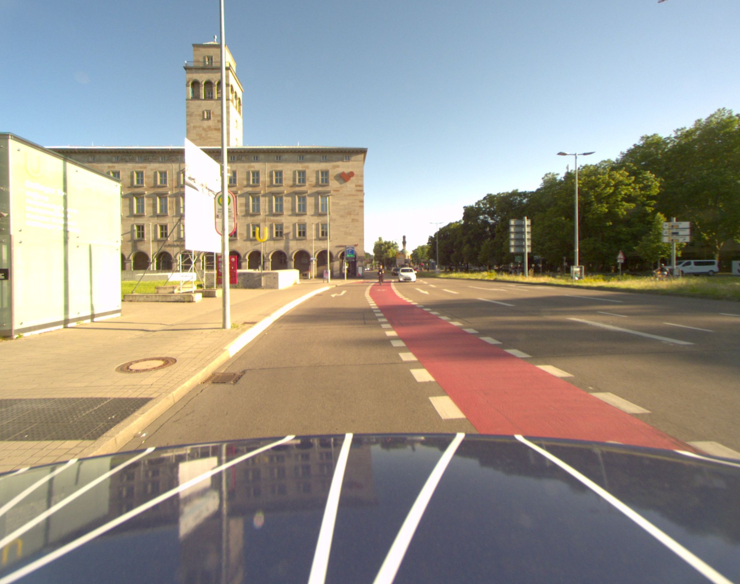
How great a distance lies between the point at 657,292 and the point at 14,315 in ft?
68.7

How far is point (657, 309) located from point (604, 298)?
10.9 ft

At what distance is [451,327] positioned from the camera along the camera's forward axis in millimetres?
8543

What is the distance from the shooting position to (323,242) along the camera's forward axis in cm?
5071

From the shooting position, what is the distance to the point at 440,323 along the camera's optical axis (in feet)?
29.9

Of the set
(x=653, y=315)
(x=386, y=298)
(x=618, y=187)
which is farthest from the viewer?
(x=618, y=187)

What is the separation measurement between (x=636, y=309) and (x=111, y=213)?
632 inches

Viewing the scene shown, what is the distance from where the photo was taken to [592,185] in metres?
52.6

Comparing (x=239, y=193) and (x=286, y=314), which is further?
(x=239, y=193)

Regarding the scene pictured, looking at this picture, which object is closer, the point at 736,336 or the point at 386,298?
the point at 736,336

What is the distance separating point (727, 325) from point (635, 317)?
65.4 inches

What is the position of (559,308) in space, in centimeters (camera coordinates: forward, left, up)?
(1141, -622, -50)

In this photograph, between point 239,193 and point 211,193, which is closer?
point 211,193

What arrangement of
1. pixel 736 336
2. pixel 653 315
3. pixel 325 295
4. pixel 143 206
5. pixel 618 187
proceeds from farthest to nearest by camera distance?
1. pixel 618 187
2. pixel 143 206
3. pixel 325 295
4. pixel 653 315
5. pixel 736 336

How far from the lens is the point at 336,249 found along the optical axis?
50980 millimetres

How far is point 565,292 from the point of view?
16.7 meters

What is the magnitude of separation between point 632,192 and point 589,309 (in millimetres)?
57853

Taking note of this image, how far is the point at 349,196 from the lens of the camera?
50.0 metres

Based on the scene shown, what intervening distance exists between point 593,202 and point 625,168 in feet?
25.5

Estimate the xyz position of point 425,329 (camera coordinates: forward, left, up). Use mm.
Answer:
(8267, -1330, -891)

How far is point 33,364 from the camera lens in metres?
5.31

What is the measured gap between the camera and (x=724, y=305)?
1124 cm

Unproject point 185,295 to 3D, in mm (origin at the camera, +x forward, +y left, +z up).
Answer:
(13938, 8103, -170)
